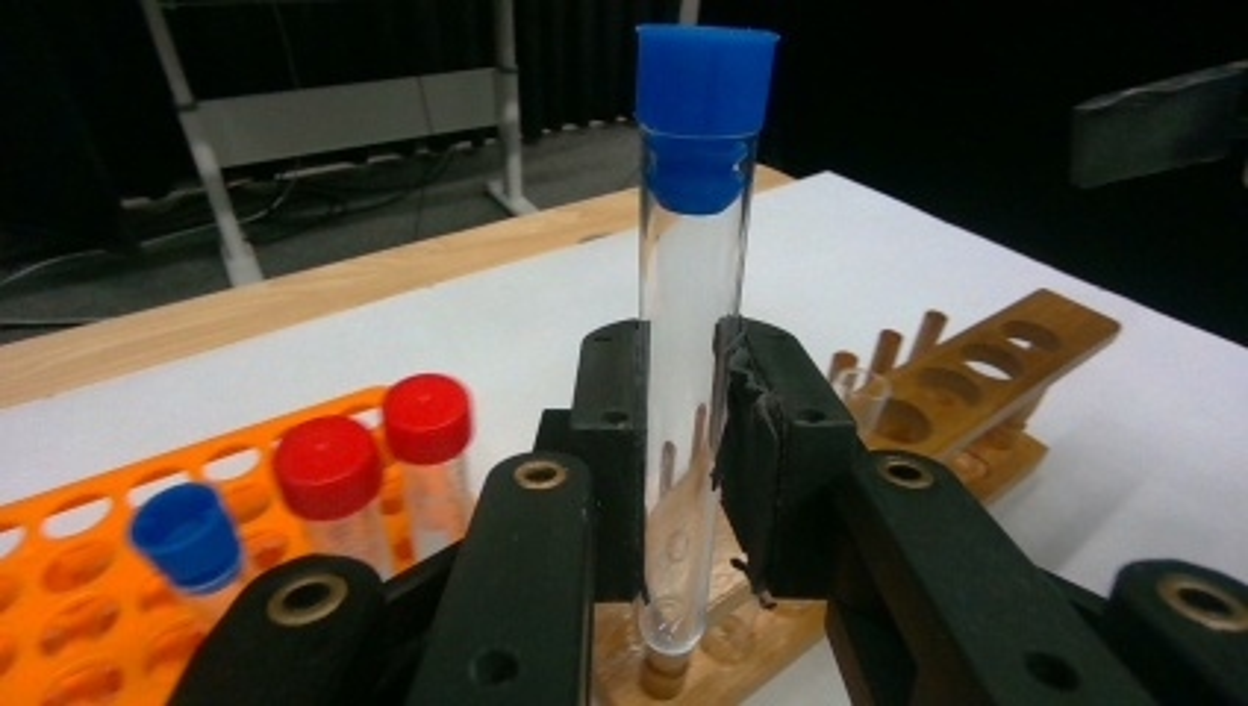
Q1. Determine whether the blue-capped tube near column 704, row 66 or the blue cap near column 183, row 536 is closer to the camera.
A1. the blue-capped tube

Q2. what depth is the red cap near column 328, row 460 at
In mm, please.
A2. 128 mm

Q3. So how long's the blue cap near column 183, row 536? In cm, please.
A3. 2.2 cm

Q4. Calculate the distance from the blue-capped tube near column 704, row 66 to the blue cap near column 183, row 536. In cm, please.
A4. 12.6 cm

